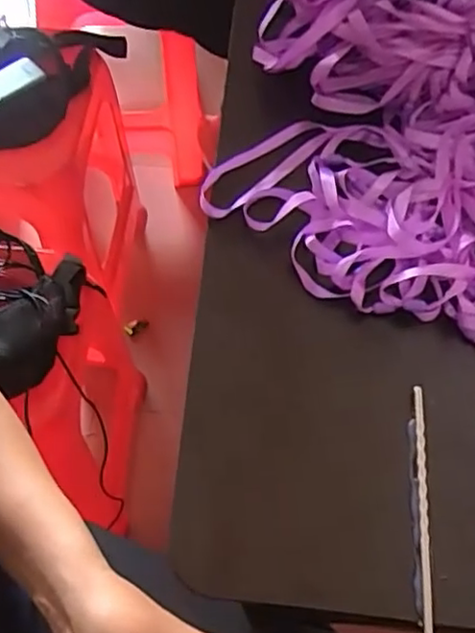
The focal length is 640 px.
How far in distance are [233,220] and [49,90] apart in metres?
0.595

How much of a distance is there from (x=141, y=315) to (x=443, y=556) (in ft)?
3.321

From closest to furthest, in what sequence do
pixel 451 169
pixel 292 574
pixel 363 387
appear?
pixel 292 574
pixel 363 387
pixel 451 169

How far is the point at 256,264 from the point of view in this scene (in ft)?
1.603

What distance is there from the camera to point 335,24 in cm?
51.8

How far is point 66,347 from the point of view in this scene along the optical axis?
2.481ft

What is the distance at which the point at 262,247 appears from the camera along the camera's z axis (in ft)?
1.643

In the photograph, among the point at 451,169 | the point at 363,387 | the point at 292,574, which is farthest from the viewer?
the point at 451,169

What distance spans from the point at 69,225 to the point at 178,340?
381 mm

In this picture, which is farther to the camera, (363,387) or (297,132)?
(297,132)

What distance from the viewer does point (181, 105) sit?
4.590 ft

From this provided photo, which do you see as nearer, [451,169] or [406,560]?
[406,560]

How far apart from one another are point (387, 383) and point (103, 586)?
8.98 inches

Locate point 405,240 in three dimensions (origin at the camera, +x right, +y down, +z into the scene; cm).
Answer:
(11.8, -5.3, 46.9)

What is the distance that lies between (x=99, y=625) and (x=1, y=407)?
0.165 meters

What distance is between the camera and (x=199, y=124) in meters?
1.434

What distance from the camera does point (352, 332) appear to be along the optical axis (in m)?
0.465

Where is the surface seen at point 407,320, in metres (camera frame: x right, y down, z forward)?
(0.122, 0.004, 0.477)

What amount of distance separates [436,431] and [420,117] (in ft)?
0.884

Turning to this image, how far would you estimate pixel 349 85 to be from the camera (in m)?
0.568

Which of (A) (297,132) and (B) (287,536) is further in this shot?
(A) (297,132)

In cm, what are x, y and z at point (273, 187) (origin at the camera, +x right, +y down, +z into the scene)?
(2.7, -10.0, 51.5)

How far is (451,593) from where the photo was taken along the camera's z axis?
0.376 meters
